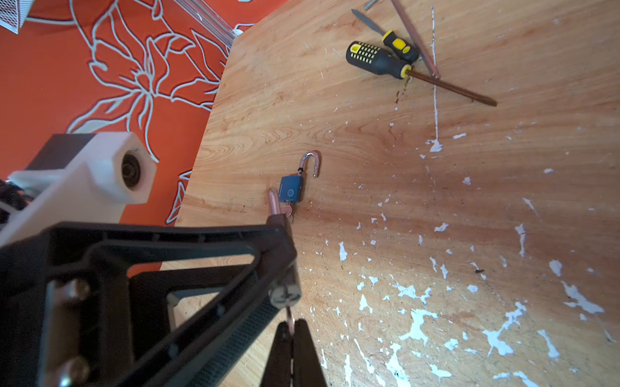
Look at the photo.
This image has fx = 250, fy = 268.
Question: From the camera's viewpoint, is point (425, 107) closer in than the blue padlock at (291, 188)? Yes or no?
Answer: Yes

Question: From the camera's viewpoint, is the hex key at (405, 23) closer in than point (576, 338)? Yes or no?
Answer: No

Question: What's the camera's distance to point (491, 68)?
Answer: 24.4 centimetres

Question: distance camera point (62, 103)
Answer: 46.2 centimetres

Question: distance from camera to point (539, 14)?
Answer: 23.4 centimetres

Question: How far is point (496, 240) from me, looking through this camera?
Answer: 20.4 centimetres

